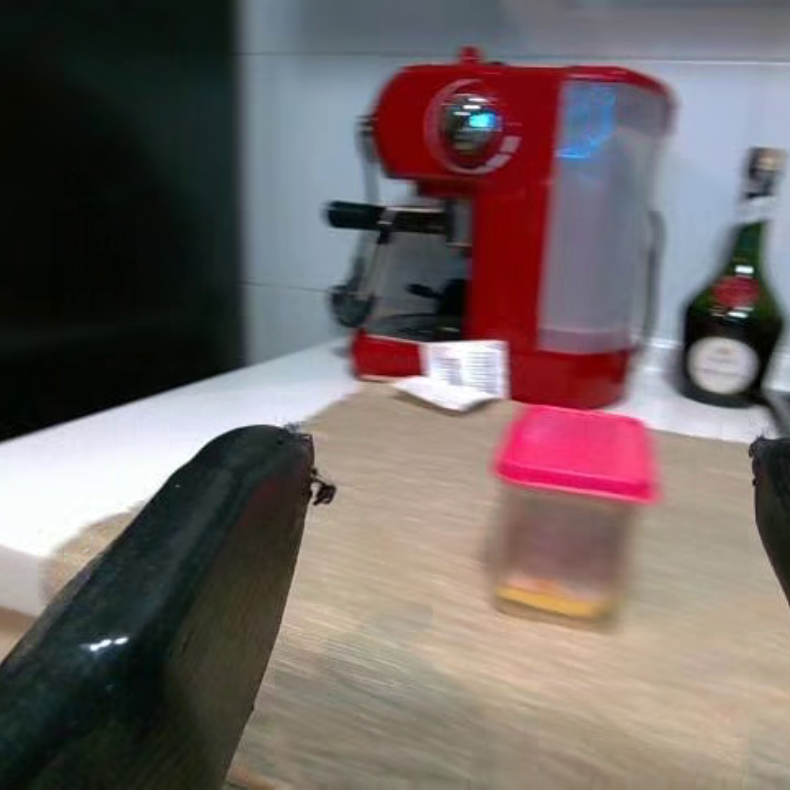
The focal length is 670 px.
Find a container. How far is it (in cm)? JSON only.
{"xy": [575, 468], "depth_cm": 25.3}
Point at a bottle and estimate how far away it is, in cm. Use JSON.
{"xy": [733, 321], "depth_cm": 61.9}
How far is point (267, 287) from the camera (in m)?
0.886
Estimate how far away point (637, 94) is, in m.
0.528
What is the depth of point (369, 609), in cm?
26.5
